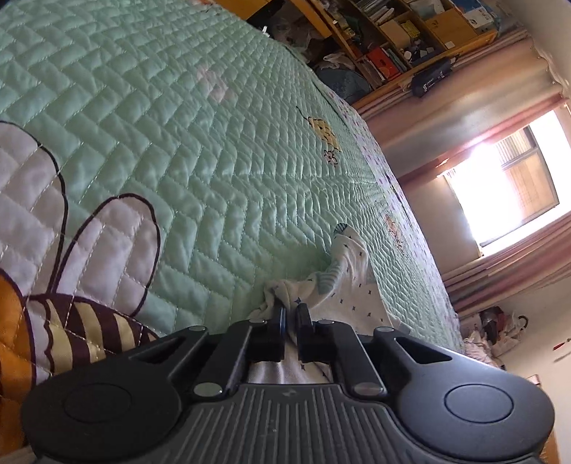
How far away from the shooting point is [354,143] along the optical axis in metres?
0.722

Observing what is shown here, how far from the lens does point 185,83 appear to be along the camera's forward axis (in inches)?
7.31

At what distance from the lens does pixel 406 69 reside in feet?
5.442

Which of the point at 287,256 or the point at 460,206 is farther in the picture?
the point at 460,206

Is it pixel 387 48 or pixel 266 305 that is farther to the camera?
pixel 387 48

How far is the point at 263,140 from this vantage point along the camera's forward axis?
0.255 meters

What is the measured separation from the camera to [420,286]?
0.648 metres

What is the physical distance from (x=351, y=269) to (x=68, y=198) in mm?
200

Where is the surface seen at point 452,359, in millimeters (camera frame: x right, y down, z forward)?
(51, 38, 65)

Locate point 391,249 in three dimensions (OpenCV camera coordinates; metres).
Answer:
(0.195, 0.032, 0.477)

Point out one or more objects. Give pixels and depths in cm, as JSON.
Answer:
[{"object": "white garment", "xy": [354, 259], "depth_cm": 22.7}, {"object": "green quilted bed cover", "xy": [175, 139], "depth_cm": 15.2}]

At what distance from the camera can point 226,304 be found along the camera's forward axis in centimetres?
13.2

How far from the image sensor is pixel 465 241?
6.833ft

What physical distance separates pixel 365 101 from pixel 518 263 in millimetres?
1956

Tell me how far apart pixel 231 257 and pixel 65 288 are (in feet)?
0.303

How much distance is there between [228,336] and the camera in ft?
0.283

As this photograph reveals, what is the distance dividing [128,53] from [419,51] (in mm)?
2287

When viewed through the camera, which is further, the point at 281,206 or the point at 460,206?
the point at 460,206
